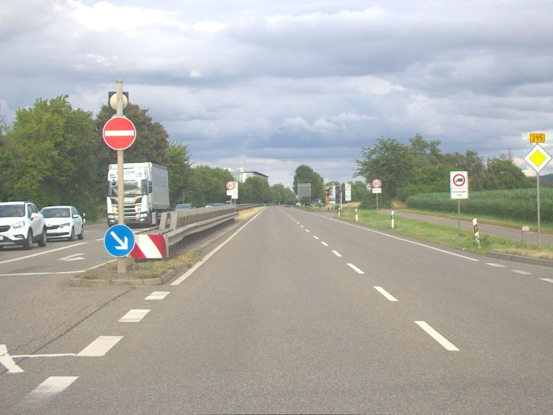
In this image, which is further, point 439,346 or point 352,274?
point 352,274

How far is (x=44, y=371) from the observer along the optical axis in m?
10.7

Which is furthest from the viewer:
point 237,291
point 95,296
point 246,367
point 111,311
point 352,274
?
point 352,274

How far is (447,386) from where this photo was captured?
996 cm

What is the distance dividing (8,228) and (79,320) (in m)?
25.1

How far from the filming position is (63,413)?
28.4 feet

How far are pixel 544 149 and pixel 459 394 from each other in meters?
23.6

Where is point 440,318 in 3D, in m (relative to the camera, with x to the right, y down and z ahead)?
(2.16, 1.45, 15.60)

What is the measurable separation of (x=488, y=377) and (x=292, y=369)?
1790 millimetres

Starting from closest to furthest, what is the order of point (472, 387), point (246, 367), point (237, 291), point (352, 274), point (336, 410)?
1. point (336, 410)
2. point (472, 387)
3. point (246, 367)
4. point (237, 291)
5. point (352, 274)

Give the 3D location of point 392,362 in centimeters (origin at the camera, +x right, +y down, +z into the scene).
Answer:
(111, 147, 1131)

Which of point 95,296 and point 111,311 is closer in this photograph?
point 111,311

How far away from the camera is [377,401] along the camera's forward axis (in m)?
9.23

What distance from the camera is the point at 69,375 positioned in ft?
34.4

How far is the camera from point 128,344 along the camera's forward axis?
12.7 metres

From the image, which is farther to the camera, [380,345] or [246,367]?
[380,345]

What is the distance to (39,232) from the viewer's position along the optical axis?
130ft

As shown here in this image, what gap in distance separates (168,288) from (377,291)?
145 inches

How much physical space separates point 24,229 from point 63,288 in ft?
64.2

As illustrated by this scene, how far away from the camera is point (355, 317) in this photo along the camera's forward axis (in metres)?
15.9

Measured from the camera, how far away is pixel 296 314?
1604cm

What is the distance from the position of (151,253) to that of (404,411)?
17.2 meters

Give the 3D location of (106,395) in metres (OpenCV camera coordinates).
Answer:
(-1.37, 1.51, 9.57)
